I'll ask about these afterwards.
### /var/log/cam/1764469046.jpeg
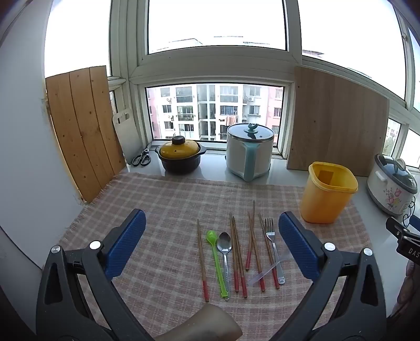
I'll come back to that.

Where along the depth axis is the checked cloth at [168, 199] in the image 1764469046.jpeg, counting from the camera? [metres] 0.475 m.
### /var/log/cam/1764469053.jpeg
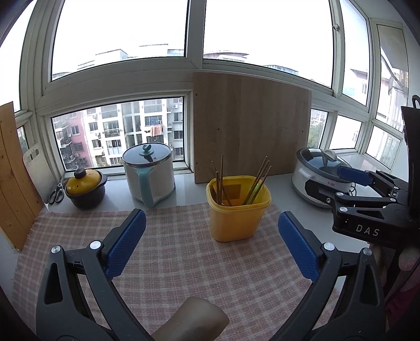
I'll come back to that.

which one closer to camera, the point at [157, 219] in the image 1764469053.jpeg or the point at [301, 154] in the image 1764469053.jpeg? The point at [157, 219] in the image 1764469053.jpeg.
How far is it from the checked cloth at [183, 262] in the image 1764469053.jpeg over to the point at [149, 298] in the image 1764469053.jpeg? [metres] 0.124 m.
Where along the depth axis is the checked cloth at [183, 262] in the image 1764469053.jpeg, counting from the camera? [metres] 0.329 m.
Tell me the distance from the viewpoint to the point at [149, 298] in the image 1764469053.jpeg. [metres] 0.235 m.
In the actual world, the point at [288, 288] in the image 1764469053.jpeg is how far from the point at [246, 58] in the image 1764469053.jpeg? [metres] 0.807 m.
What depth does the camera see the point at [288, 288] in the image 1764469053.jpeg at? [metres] 0.259 m.
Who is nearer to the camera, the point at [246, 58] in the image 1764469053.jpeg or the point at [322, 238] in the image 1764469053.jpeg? The point at [322, 238] in the image 1764469053.jpeg.
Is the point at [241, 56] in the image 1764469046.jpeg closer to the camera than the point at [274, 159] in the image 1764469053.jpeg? Yes.
